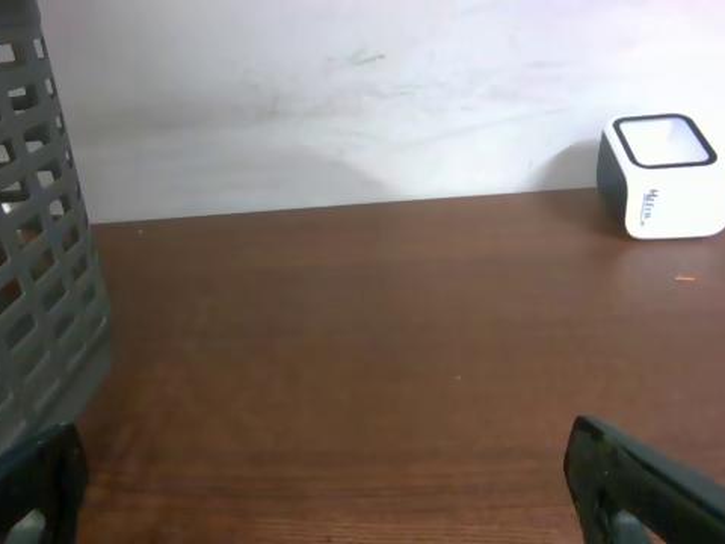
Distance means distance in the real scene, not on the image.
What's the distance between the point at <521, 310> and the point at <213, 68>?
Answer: 17.1 inches
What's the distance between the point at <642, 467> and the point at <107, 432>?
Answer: 13.5 inches
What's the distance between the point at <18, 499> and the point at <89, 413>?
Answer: 12.5 inches
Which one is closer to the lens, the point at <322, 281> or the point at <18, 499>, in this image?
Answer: the point at <18, 499>
